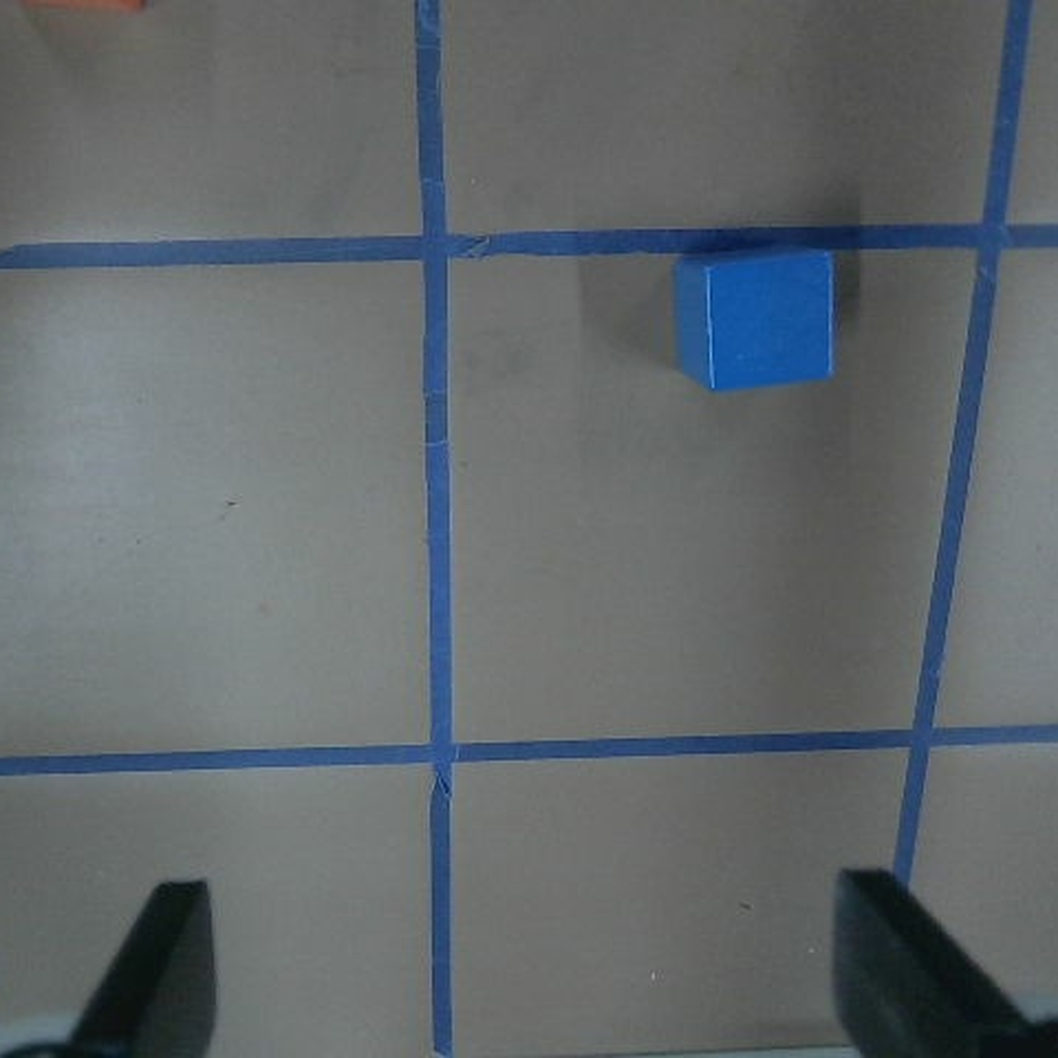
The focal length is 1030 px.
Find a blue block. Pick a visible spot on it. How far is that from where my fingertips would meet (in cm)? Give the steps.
Where the fingertips would meet: at (516, 898), depth ≈ 16.0 cm
Blue block: at (757, 307), depth ≈ 39.1 cm
Ahead = object depth - fingertip depth = 39.1 - 16.0 = 23.1 cm
Right of the fingertips ≈ 10.9 cm
Down from the fingertips ≈ -14.2 cm
Distance = √(ahead² + right² + down²) = √(23.1² + 10.9² + (-14.2)²) = 29.2 cm
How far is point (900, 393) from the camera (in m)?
0.453
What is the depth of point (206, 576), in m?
0.470
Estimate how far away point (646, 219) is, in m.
0.428
